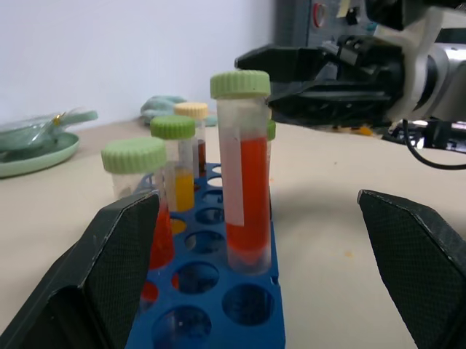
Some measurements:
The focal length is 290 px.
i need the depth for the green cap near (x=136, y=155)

14.3 centimeters.

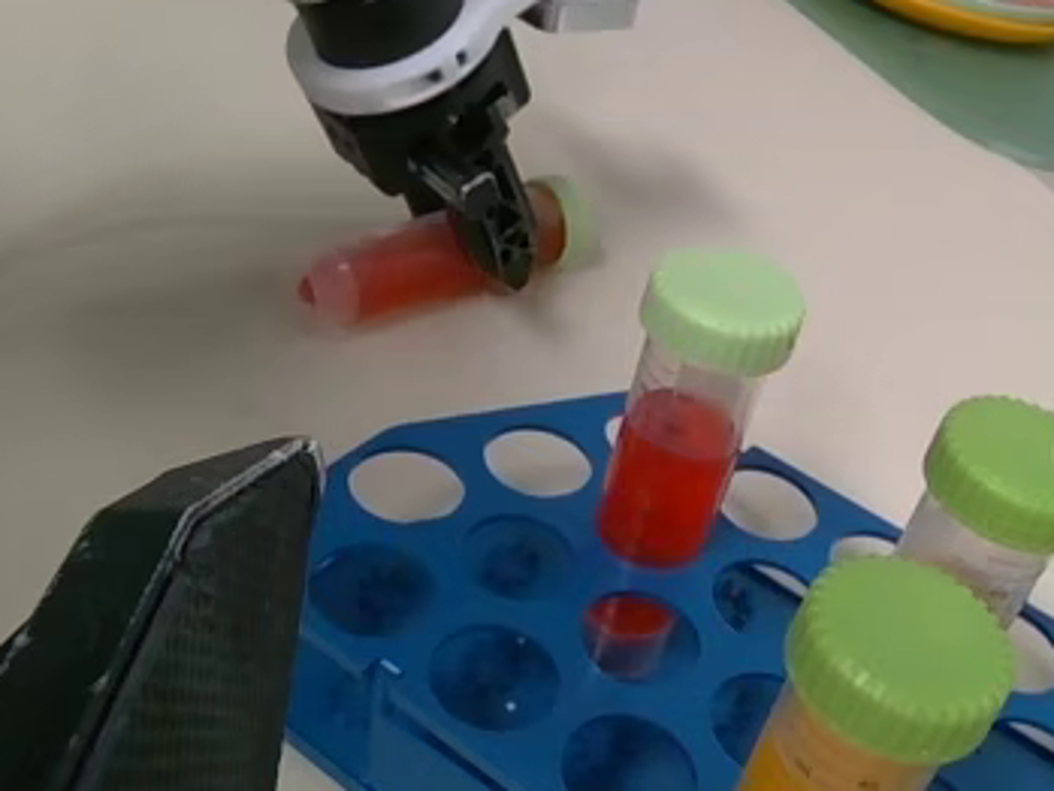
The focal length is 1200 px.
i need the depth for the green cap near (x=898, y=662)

18.1 centimeters.

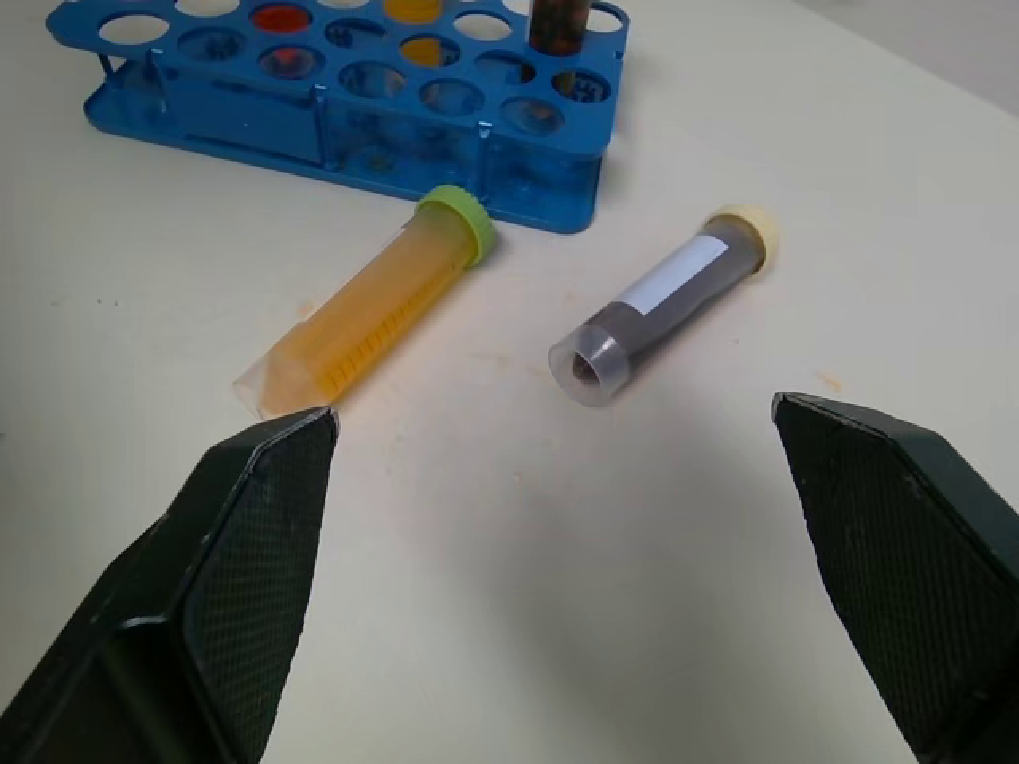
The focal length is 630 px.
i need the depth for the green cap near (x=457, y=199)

25.3 centimeters.

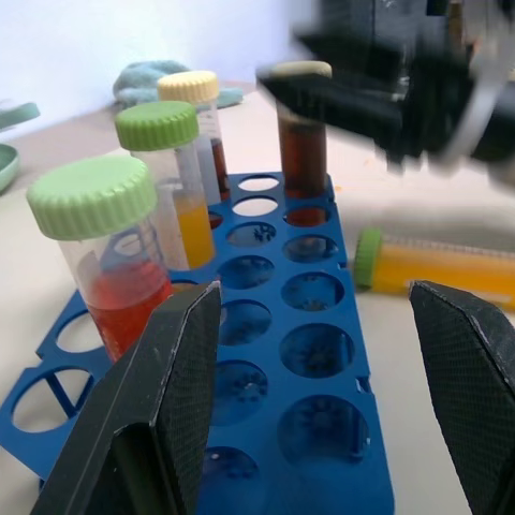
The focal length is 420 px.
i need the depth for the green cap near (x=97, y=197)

11.0 centimeters.

